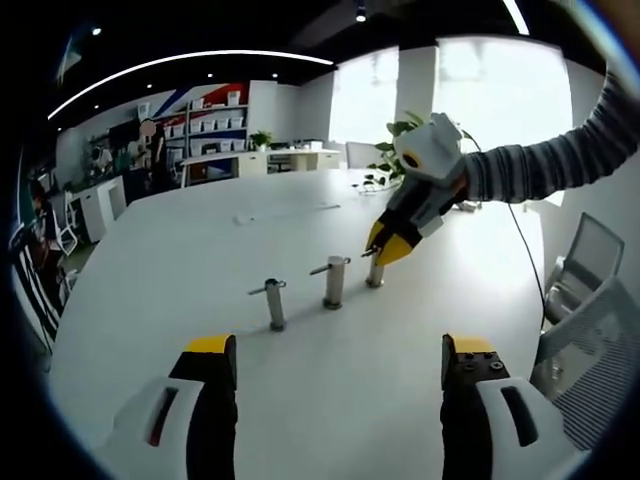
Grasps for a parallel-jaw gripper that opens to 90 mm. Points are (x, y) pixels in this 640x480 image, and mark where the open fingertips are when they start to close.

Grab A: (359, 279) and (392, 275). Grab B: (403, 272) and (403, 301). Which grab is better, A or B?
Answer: A

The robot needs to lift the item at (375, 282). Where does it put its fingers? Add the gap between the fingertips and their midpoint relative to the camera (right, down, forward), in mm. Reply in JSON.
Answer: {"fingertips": [[354, 273], [396, 280]], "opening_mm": 59, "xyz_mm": [57, 45, 287]}

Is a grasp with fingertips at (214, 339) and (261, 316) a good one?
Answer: No

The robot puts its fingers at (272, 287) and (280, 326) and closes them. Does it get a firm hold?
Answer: Yes

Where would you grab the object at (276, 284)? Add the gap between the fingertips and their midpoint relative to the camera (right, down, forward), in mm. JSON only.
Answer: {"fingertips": [[242, 309], [297, 301]], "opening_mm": 58, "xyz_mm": [-65, 62, 202]}

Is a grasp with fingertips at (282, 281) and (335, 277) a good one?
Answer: No

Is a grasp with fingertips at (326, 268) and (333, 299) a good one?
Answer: Yes

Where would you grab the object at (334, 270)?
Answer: [[291, 291], [361, 275]]

